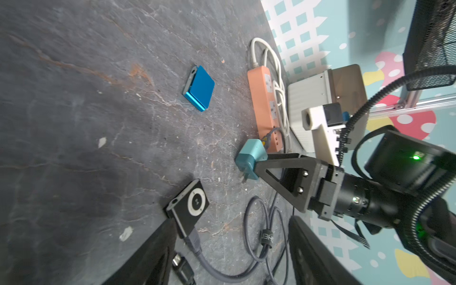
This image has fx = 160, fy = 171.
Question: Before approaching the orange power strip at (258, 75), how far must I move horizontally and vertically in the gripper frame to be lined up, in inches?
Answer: To line the gripper up with the orange power strip at (258, 75) in its own frame, it should move 2.1 inches to the right and 2.0 inches up.

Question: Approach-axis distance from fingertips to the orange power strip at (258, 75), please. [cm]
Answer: The orange power strip at (258, 75) is 25.0 centimetres ahead.

